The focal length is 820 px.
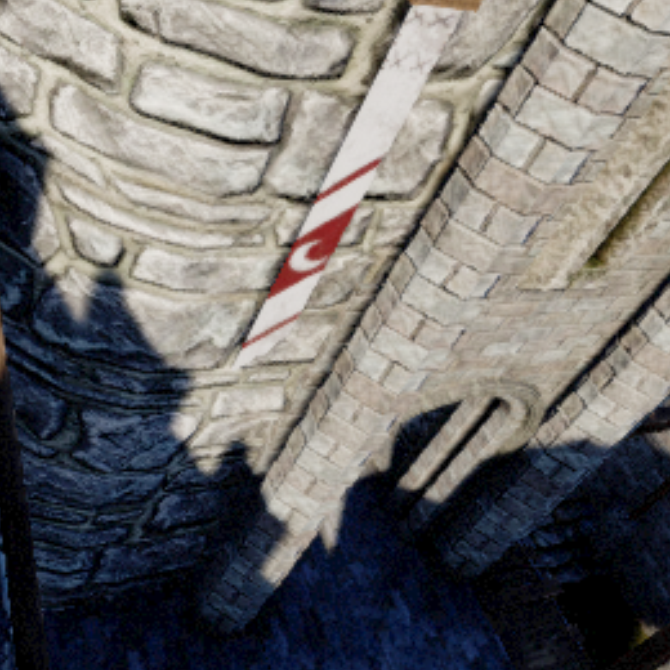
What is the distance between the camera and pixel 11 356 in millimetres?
5790

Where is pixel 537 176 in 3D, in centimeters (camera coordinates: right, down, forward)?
(109, -90, 461)

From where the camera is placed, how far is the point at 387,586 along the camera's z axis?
10.0 meters

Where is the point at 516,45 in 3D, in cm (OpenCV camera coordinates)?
(100, -162, 451)

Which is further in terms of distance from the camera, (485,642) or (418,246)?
(485,642)

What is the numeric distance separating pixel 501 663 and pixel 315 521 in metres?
3.82

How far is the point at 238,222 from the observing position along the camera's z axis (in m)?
4.80

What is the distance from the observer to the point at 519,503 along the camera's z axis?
9.24 m

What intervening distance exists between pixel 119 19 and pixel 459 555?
25.3 feet

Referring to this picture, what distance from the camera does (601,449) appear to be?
852cm

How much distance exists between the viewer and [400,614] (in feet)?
32.3

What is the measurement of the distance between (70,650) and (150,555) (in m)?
1.13

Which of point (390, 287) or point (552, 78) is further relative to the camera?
point (390, 287)

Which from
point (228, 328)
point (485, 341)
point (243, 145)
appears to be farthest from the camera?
point (485, 341)

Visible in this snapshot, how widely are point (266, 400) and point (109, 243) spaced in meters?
2.23

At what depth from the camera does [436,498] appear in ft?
32.0

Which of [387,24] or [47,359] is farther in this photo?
[47,359]

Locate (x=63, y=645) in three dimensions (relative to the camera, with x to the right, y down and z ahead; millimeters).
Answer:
(-2569, 2775, 8155)

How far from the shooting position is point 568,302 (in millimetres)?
7119

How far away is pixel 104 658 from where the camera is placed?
825 centimetres

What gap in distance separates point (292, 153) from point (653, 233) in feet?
11.4

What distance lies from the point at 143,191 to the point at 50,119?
0.67 meters

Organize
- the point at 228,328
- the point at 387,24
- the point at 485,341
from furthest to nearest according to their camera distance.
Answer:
the point at 485,341 > the point at 228,328 > the point at 387,24
